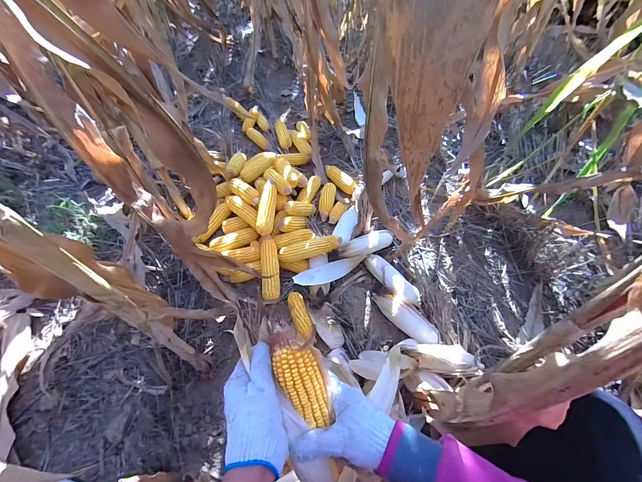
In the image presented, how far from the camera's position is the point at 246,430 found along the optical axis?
0.945 ft

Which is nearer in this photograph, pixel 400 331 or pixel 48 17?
pixel 48 17

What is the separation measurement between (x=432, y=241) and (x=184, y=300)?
83.1 cm

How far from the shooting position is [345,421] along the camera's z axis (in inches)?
13.17

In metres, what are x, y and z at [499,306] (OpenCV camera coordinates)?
(0.523, 0.191, 0.844)

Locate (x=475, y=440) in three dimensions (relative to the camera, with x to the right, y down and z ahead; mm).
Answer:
(213, 274, 397)

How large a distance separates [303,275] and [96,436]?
618 mm

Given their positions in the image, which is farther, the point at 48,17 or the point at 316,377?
the point at 316,377

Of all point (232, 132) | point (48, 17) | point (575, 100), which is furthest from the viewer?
point (232, 132)

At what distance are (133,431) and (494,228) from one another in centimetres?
118.9

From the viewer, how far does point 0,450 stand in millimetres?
624

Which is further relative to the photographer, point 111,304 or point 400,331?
point 400,331

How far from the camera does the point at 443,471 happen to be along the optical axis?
282 mm

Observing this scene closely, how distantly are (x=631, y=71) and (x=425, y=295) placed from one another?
0.671 meters

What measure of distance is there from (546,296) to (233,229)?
101.4cm

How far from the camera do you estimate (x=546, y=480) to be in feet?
1.192

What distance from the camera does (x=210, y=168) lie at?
0.956m

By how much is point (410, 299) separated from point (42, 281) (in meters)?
0.793

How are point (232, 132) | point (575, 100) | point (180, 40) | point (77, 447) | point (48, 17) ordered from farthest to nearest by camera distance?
1. point (180, 40)
2. point (232, 132)
3. point (575, 100)
4. point (77, 447)
5. point (48, 17)

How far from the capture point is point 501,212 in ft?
3.219

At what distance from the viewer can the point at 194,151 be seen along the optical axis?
1.390 ft

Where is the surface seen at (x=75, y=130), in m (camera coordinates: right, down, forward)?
(-0.339, -0.153, 0.399)

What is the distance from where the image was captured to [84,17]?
12.84 inches
